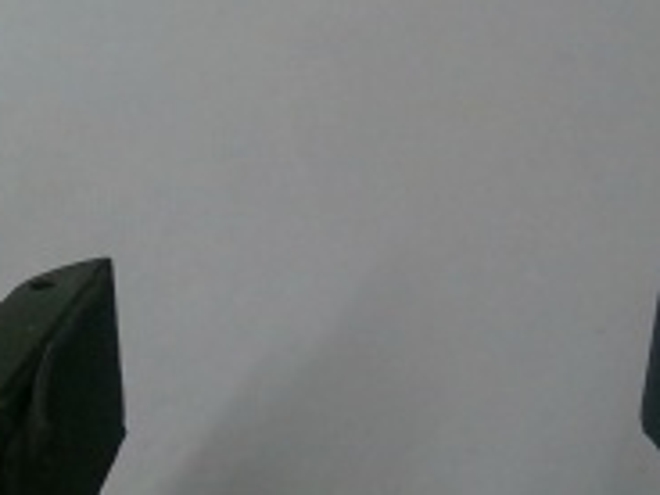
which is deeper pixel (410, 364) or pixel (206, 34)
pixel (206, 34)
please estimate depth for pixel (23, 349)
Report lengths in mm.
75
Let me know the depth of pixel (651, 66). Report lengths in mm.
211
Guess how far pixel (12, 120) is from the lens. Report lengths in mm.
171
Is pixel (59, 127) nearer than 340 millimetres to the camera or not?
Yep
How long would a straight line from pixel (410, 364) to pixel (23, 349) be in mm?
92
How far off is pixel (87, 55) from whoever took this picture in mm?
185
